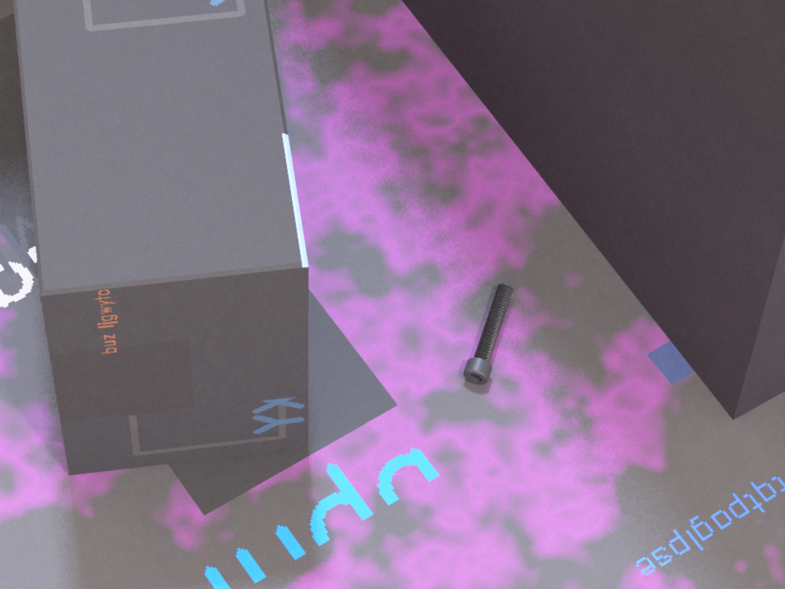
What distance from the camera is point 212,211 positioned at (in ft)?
1.82

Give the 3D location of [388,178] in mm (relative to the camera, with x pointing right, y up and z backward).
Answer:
(-1, 29, -656)

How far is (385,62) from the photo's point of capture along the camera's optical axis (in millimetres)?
676

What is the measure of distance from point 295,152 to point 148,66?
9.2 centimetres

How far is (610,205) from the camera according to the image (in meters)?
0.63

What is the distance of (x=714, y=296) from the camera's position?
1.968 ft

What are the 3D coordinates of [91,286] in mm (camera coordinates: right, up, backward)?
(-62, 2, -543)

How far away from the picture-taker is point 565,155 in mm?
638

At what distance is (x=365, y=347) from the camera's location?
0.63 metres

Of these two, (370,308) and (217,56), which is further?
(370,308)

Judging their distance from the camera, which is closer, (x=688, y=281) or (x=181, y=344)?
(x=181, y=344)

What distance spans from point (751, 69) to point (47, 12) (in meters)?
0.16

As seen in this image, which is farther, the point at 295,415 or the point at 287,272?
the point at 295,415

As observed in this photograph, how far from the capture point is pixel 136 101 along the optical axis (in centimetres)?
56.9

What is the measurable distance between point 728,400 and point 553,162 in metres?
0.07

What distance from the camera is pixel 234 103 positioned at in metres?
0.57

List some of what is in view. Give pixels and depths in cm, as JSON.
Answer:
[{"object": "box", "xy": [164, 229], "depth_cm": 55.1}]

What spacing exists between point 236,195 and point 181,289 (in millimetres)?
24
